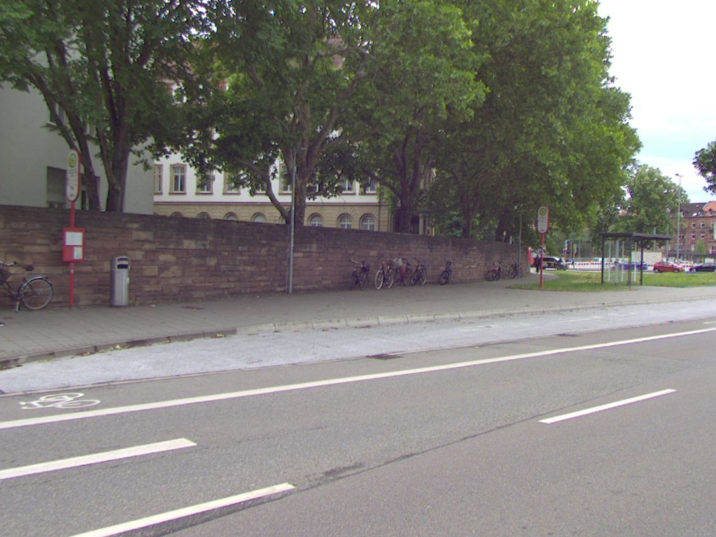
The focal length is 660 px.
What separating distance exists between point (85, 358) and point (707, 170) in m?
54.9

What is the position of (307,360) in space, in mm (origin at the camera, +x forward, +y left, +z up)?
(10677, 827, -1439)

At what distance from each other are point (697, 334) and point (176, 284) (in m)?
13.0

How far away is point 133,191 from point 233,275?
41.8 feet

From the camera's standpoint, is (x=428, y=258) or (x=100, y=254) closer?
(x=100, y=254)

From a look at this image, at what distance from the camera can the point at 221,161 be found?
22971 mm

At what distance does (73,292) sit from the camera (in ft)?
50.6

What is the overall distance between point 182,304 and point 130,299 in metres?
1.43

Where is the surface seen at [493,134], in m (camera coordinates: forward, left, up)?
(24.97, -5.14, 4.87)

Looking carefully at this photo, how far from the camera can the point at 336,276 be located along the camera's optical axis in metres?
23.7

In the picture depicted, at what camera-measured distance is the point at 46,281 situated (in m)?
14.4

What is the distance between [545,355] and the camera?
11.5m

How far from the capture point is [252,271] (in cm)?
2012

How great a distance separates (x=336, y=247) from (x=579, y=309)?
8471mm

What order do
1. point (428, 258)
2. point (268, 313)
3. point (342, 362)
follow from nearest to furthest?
1. point (342, 362)
2. point (268, 313)
3. point (428, 258)

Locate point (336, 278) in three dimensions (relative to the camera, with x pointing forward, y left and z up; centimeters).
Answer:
(2374, 78, -33)

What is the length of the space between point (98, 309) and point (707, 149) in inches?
2056

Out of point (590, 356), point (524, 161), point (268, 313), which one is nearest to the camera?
point (590, 356)

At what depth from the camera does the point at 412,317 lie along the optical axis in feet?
54.3

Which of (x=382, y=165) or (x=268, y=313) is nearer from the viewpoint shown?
(x=268, y=313)

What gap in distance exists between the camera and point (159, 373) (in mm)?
9038

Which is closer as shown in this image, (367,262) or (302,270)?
(302,270)

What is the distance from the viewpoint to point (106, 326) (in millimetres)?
12485
